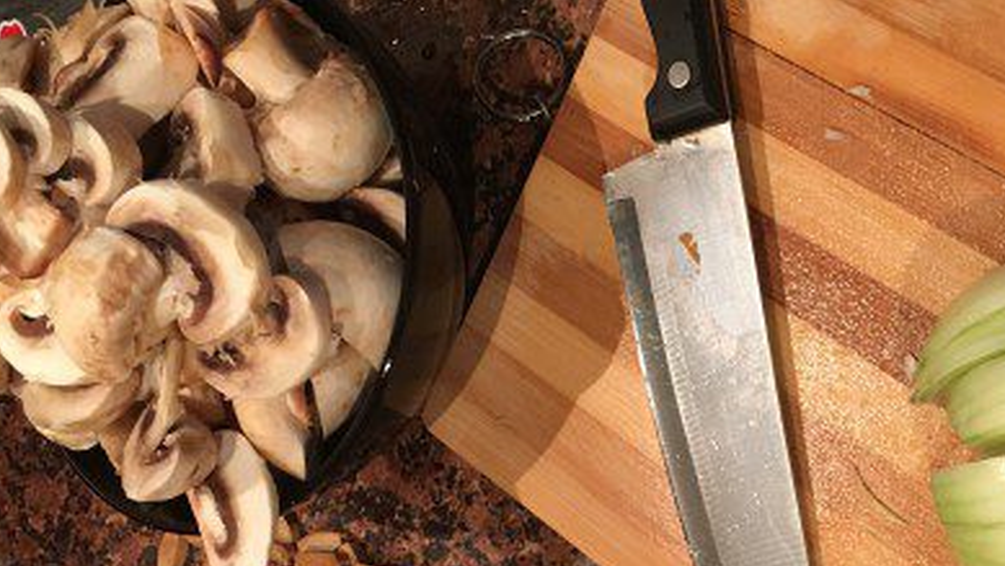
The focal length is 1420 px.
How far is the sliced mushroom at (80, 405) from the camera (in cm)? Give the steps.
Edge pixels: (19, 399), (141, 387)
Real size ≈ 3.1 cm
Apparent size = √((141 - 19)² + (399 - 387)²) = 123 px
Depth = focal length · real size / apparent size = 1420 · 3.1 / 123 = 35.8 cm
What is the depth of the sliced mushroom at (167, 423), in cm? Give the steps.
Edge pixels: (183, 345), (126, 494)
Real size ≈ 4.1 cm
Apparent size = √((183 - 126)² + (494 - 345)²) = 160 px
Depth = focal length · real size / apparent size = 1420 · 4.1 / 160 = 36.4 cm
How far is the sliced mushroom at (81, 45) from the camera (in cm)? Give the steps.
Edge pixels: (99, 6), (53, 95)
Real size ≈ 2.7 cm
Apparent size = √((99 - 53)² + (95 - 6)²) = 100 px
Depth = focal length · real size / apparent size = 1420 · 2.7 / 100 = 38.3 cm
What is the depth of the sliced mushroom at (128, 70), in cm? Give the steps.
Edge pixels: (167, 27), (111, 119)
Real size ≈ 2.8 cm
Apparent size = √((167 - 111)² + (119 - 27)²) = 108 px
Depth = focal length · real size / apparent size = 1420 · 2.8 / 108 = 36.8 cm
